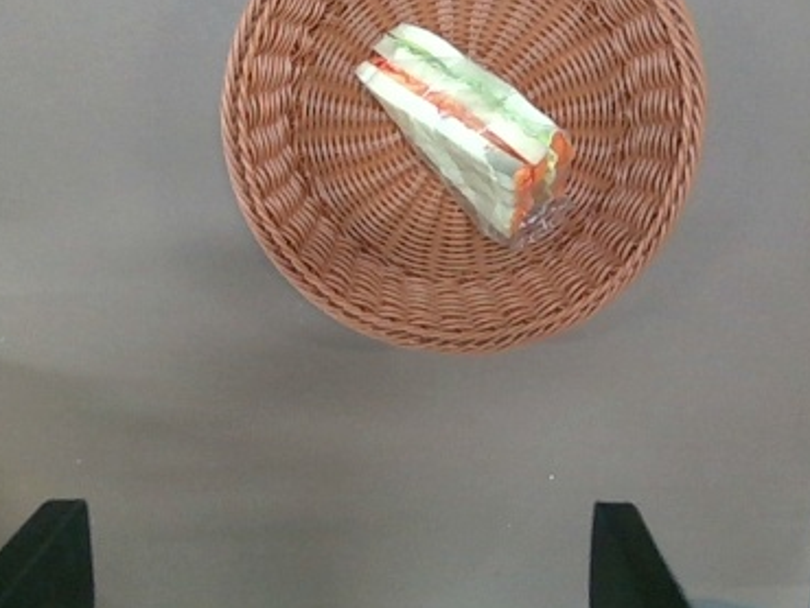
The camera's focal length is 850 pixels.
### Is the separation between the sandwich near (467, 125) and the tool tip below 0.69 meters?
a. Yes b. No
a

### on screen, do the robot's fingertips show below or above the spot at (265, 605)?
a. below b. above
b

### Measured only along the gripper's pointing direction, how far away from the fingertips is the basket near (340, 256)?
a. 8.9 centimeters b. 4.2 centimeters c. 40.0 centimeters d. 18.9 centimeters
c

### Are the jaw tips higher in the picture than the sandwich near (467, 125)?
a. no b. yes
a

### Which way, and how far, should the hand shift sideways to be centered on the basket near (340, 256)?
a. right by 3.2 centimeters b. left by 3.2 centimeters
b

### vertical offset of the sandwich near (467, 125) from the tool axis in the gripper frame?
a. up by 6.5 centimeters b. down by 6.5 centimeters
a

